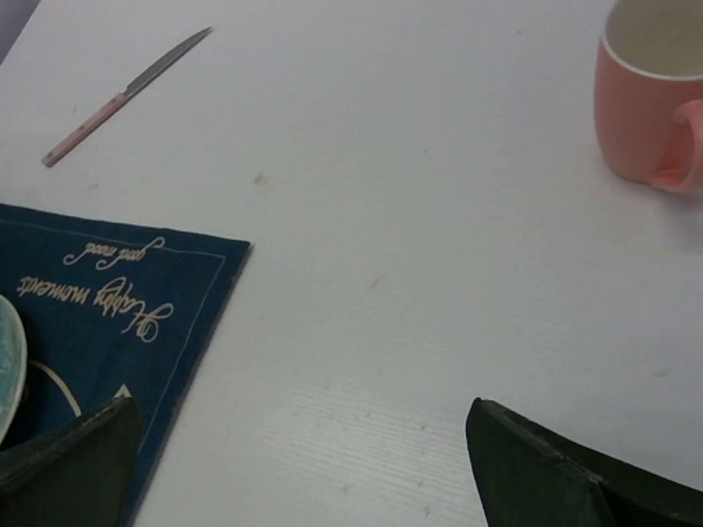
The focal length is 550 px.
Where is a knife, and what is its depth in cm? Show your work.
Pixel: (179, 52)
Endpoints: (44, 164), (204, 29)
Apparent span = sqrt((204 - 44)^2 + (164 - 29)^2) = 209 px
Physical span: about 22.8 cm
Depth = focal length * physical span / apparent span = 550 * 22.8 / 209 = 60.0 cm
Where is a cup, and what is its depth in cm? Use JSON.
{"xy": [674, 56], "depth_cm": 31.1}
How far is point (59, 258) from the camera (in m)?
0.527
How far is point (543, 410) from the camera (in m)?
0.324
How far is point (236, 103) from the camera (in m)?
0.527
